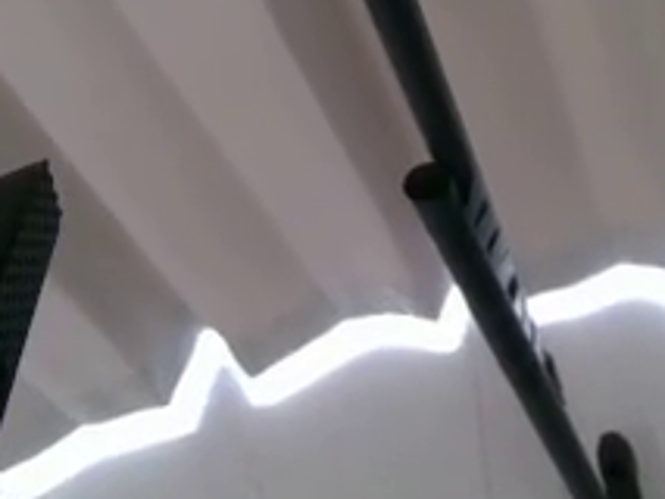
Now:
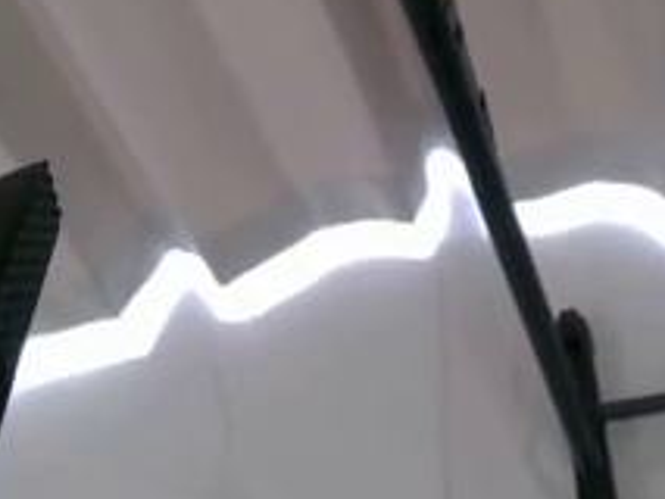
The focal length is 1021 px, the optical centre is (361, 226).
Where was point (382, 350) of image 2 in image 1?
[425, 471]
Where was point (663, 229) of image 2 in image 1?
out of view
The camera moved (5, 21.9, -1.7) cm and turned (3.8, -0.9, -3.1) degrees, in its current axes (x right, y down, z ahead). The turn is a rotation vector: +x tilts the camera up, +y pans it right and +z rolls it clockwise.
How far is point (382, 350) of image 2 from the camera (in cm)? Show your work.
Match in image 1: (425, 471)
Lens distortion: small
With the camera's turn undone = (425, 471) rotated by (-3.8, 0.9, 3.1) degrees = (427, 548)
Shift in y = 548 - 350 = 198 px
Pixels from centre = 548 - 226 = 322 px
Depth = (focal length · move down - pixels from centre · move ahead) / shift = (1021 · 21.9 - 322 · (-1.7)) / 198 = (22359.9 - (-547.4)) / 198 = 22907.3 / 198 = 115.7 cm
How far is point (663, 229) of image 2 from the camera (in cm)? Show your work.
Match in image 1: out of view, so can't triangulate
Estimated depth ≈ 115.3 cm
